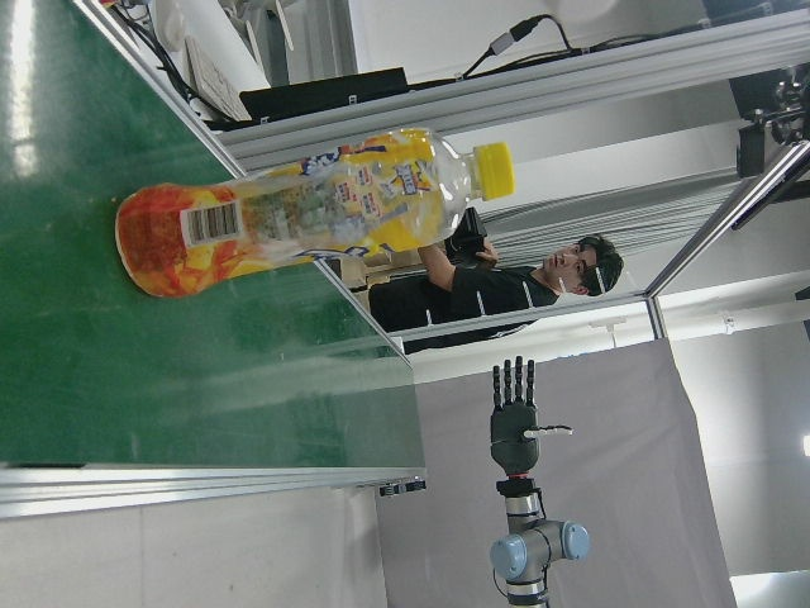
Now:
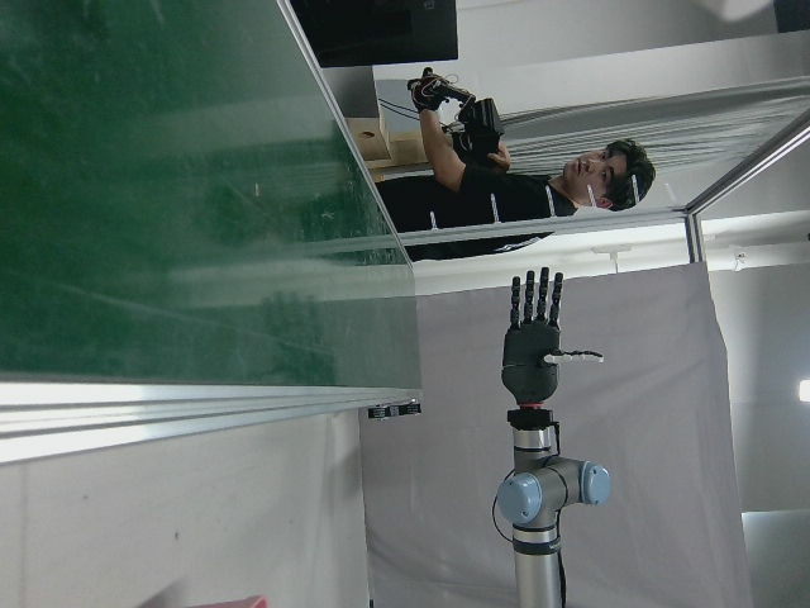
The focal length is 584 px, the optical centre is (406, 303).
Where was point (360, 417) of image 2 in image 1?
[375, 496]
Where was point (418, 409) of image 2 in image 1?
[423, 486]
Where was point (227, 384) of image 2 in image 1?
[274, 467]
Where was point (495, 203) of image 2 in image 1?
[481, 299]
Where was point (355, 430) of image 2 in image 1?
[372, 508]
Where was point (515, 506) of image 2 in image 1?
[505, 563]
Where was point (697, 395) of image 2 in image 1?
[674, 458]
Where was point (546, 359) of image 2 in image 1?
[525, 434]
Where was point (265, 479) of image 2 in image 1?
[294, 548]
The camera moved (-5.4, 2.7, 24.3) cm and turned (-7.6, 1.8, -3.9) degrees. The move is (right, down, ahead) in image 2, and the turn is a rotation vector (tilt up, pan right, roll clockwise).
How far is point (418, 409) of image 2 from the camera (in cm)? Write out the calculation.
Match in image 1: (423, 486)
Lens distortion: small
With the camera's turn undone = (423, 486) rotated by (7.6, -1.8, 3.9) degrees = (395, 404)
Disparity in x = 395 - 418 = -23 px
Pixels from centre = 395 - 406 = -11 px
Depth = (focal length * move right - pixels from centre * move ahead) / disparity = (584 * (-5.4) - (-11) * 24.3) / (-23) = (-3153.6 - (-267.3)) / (-23) = -2886.3 / (-23) = 125.5 cm
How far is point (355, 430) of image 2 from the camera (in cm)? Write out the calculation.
Match in image 1: (372, 508)
Lens distortion: small
With the camera's turn undone = (372, 508) rotated by (7.6, -1.8, 3.9) degrees = (344, 422)
Disparity in x = 344 - 355 = -11 px
Pixels from centre = 344 - 406 = -62 px
Depth = (focal length * move right - pixels from centre * move ahead) / disparity = (584 * (-5.4) - (-62) * 24.3) / (-11) = (-3153.6 - (-1506.6)) / (-11) = -1647 / (-11) = 149.7 cm
